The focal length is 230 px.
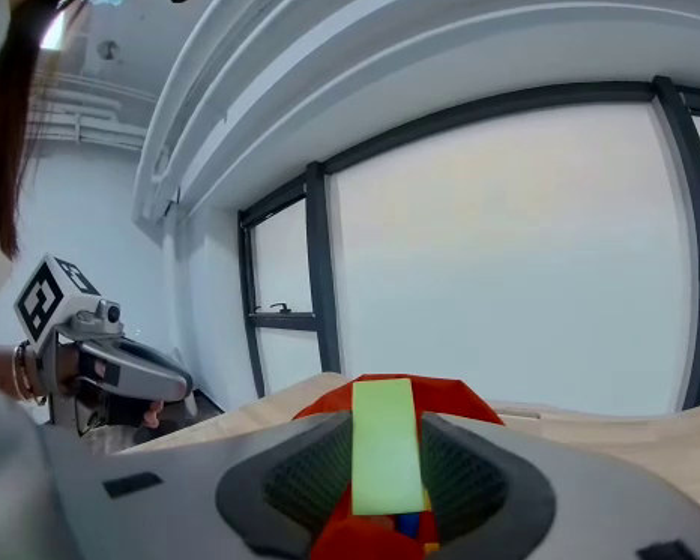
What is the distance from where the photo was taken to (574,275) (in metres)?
0.552

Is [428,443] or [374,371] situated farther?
[374,371]

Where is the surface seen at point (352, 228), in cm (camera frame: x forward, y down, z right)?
(119.0, -26.8, 0.9)

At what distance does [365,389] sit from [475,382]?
2.958 feet

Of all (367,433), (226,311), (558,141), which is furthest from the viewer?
(226,311)

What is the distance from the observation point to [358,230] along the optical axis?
116.3 centimetres

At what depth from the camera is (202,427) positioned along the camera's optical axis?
504mm

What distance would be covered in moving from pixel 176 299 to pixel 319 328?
2263 millimetres

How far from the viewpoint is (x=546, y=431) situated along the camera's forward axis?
300 mm

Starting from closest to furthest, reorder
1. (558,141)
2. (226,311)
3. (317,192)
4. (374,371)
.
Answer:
(558,141) → (374,371) → (317,192) → (226,311)

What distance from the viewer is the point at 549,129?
1.901 feet

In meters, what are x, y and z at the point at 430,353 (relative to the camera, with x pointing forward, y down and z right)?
(0.911, 0.320, 0.345)

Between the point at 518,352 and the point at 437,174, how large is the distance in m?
0.793

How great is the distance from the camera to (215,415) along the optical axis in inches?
72.44

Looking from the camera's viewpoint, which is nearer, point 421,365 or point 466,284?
point 466,284

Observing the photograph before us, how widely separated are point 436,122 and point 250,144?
1.021m

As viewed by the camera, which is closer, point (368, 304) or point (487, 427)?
point (487, 427)

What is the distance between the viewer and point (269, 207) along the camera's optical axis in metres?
1.599

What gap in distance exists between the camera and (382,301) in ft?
3.521

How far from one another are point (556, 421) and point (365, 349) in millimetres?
905

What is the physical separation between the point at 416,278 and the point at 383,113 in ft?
2.398

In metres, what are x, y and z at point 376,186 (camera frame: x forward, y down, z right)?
(1.090, -0.464, 0.121)

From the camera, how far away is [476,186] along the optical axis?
778 millimetres
